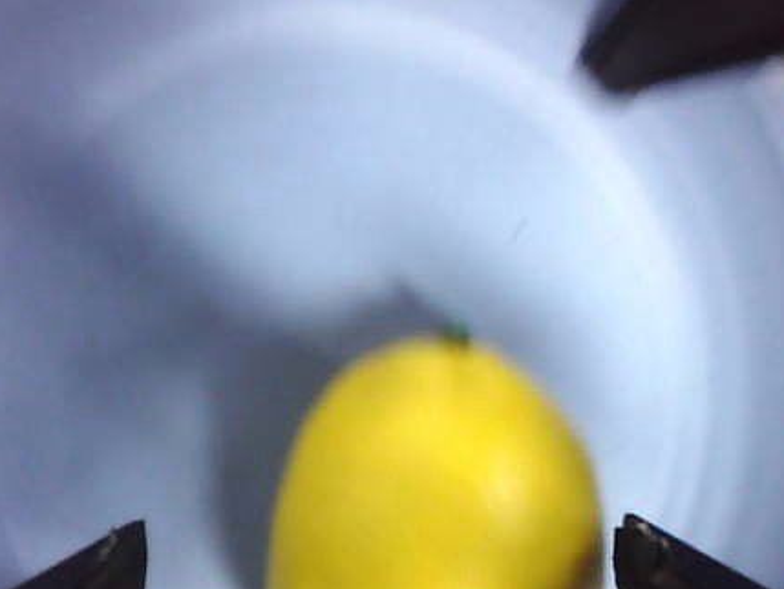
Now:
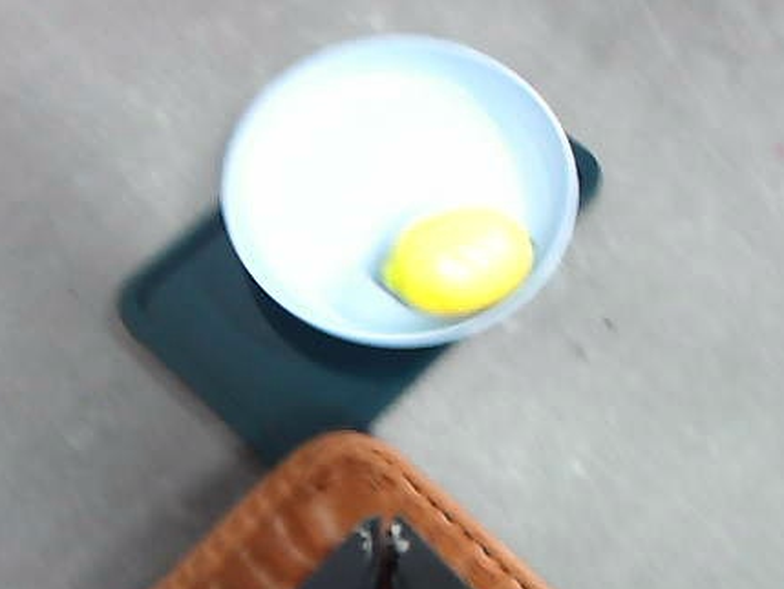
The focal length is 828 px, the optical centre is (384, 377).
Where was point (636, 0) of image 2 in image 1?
out of view
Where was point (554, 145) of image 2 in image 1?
out of view
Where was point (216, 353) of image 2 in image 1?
out of view
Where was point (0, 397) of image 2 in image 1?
out of view
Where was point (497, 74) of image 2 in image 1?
out of view
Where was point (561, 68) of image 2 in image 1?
out of view
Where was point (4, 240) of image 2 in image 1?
out of view
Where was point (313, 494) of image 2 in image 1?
out of view
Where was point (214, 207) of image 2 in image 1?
out of view
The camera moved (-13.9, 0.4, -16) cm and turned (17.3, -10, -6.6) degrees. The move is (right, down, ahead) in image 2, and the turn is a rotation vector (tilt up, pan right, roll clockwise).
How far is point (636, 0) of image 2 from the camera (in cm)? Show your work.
In image 1: out of view, so can't triangulate
Depth by eye ≈ 56.4 cm
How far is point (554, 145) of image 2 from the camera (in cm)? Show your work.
In image 1: out of view, so can't triangulate
Depth by eye ≈ 49.4 cm
